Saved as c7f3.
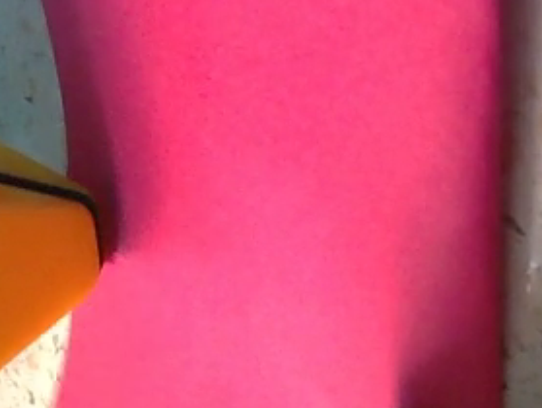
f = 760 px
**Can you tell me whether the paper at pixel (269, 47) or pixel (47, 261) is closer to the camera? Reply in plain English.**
In this photo, of the paper at pixel (269, 47) and pixel (47, 261), the one closer to the camera is the paper at pixel (269, 47).

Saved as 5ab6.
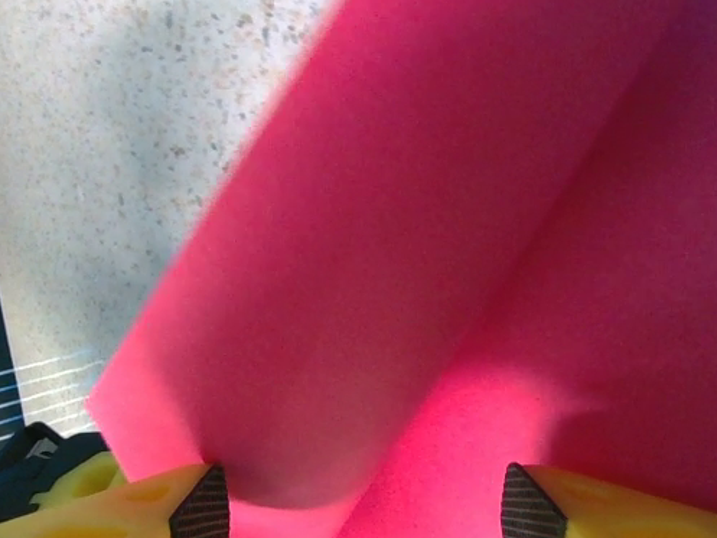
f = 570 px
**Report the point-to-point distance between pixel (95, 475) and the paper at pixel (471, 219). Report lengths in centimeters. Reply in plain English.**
Between pixel (95, 475) and the paper at pixel (471, 219), the distance is 11.5 centimetres.

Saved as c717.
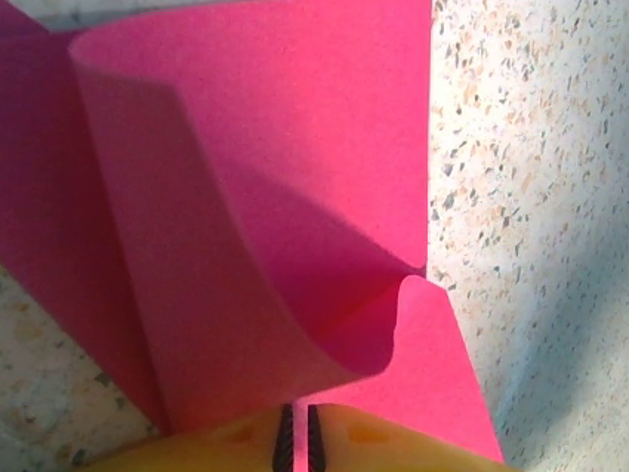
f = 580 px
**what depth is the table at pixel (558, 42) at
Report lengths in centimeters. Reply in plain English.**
Looking through the camera, the table at pixel (558, 42) is about 13.4 centimetres away.

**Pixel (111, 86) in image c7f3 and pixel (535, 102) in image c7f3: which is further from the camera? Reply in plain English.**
Comparing how far pixel (111, 86) in image c7f3 and pixel (535, 102) in image c7f3 are from the camera, the farther is pixel (111, 86) in image c7f3.

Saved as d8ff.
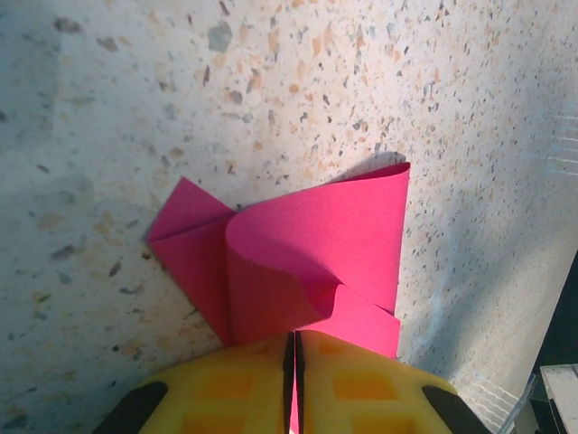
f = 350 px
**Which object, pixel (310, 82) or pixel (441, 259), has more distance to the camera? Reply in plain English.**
Of pixel (310, 82) and pixel (441, 259), the one sitting further away is pixel (441, 259).

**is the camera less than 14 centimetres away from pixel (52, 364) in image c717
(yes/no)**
yes

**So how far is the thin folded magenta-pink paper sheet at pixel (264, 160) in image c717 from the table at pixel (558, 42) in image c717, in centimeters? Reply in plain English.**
The distance of the thin folded magenta-pink paper sheet at pixel (264, 160) in image c717 from the table at pixel (558, 42) in image c717 is about 9.4 centimetres.

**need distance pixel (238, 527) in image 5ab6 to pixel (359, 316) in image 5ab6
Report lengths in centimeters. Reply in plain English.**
Going straight from pixel (238, 527) in image 5ab6 to pixel (359, 316) in image 5ab6 covers 4.8 centimetres.

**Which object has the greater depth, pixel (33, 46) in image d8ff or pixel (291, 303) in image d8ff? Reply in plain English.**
From the camera's viewpoint, the farther of pixel (33, 46) in image d8ff and pixel (291, 303) in image d8ff is pixel (291, 303) in image d8ff.

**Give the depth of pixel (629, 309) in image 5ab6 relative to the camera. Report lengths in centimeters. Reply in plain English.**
Seen from the camera, pixel (629, 309) in image 5ab6 lies at a depth of 7.8 centimetres.

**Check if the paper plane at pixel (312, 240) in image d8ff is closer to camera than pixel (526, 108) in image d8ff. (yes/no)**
yes

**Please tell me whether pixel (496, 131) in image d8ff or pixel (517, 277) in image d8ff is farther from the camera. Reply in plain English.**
Checking pixel (496, 131) in image d8ff against pixel (517, 277) in image d8ff, the farther from the camera turns out to be pixel (517, 277) in image d8ff.

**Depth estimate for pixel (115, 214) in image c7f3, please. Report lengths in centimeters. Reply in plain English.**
Pixel (115, 214) in image c7f3 is at a depth of 13.4 centimetres.

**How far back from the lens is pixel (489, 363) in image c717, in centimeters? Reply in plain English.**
The estimated depth of pixel (489, 363) in image c717 from the camera is 15.6 centimetres.

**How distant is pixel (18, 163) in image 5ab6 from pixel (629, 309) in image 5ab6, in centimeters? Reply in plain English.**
distance from pixel (629, 309) in image 5ab6 to pixel (18, 163) in image 5ab6 is roughly 40.0 centimetres

